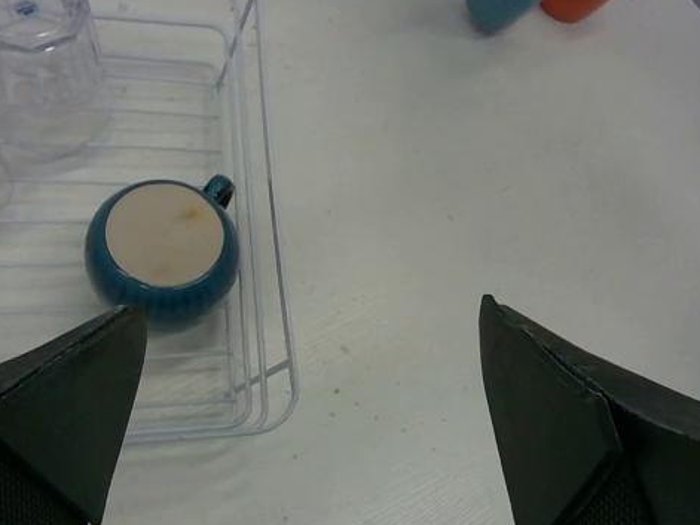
How far into the scene is the dark blue handled cup near [161, 244], counting from the camera? Reply in plain English.
Its depth is about 12.0 inches.
distance camera the light blue mug near [498, 3]
Reply in plain English.
It's 20.0 inches away.
Quick one: is the dark blue handled cup near [161, 244] under 5.4 inches wide?
Yep.
Next, the distance between the dark blue handled cup near [161, 244] and the light blue mug near [498, 3]. Reply in plain English.
~14.9 inches
